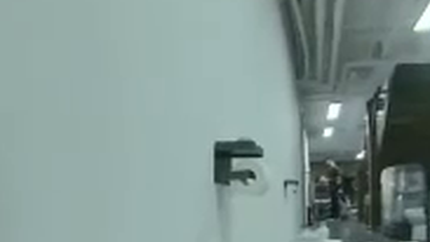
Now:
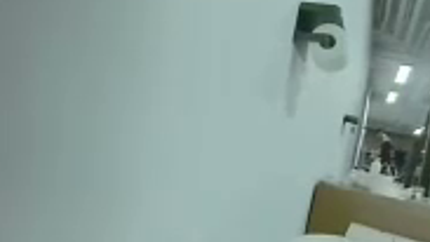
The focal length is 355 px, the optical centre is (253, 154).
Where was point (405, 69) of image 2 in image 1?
[335, 106]
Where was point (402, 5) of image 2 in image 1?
[320, 54]
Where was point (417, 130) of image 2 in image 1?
[358, 154]
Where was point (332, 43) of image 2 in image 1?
[253, 176]
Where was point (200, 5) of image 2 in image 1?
out of view
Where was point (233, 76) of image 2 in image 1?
out of view
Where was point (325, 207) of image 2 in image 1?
out of view
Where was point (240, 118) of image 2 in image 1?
out of view
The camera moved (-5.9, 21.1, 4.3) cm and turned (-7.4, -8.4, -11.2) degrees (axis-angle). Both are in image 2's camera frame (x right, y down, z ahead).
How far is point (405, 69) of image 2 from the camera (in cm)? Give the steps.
In image 1: (335, 106)
Lens distortion: too large to triangulate
Depth by eye ≈ 503.3 cm
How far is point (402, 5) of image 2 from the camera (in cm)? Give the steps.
In image 1: (320, 54)
Lens distortion: too large to triangulate
Depth by eye ≈ 350.4 cm
